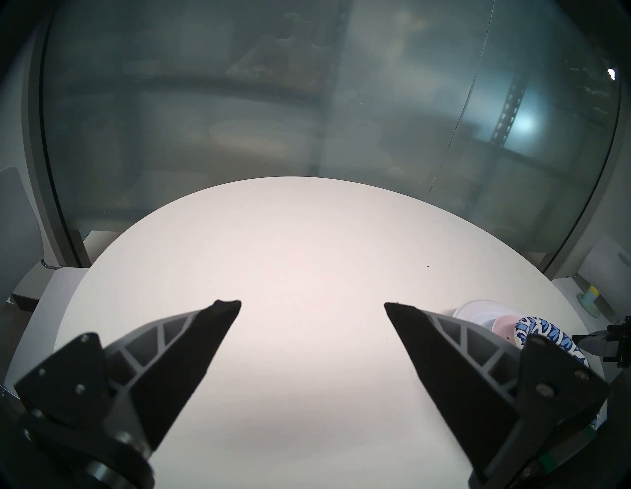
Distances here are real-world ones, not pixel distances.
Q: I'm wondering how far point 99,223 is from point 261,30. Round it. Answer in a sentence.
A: The actual distance between point 261,30 and point 99,223 is close to 83 cm.
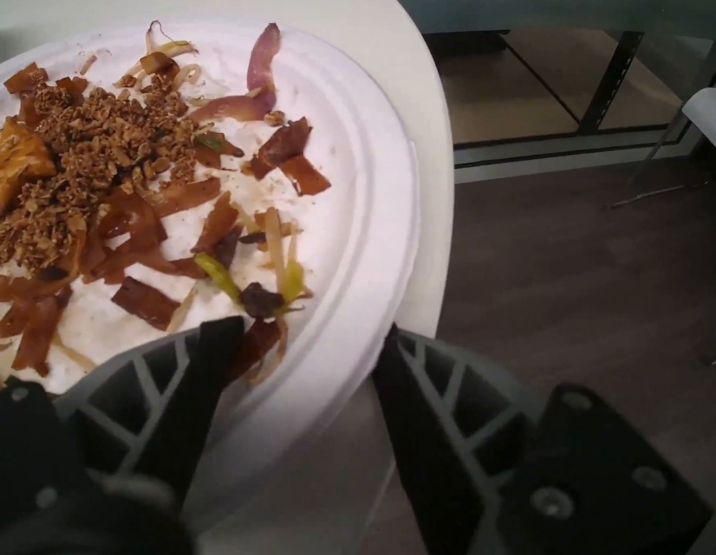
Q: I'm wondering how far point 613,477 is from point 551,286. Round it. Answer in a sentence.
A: The actual distance between point 551,286 and point 613,477 is close to 105 cm.
